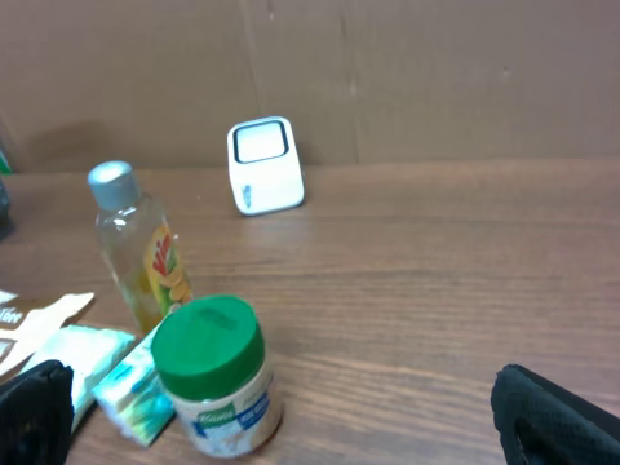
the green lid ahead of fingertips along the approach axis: 12.1cm
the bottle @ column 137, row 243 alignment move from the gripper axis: left by 11.3cm, down by 6.2cm
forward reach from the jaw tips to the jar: 10.2cm
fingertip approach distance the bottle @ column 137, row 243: 19.7cm
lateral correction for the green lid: left by 5.0cm
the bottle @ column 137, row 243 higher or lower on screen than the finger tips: higher
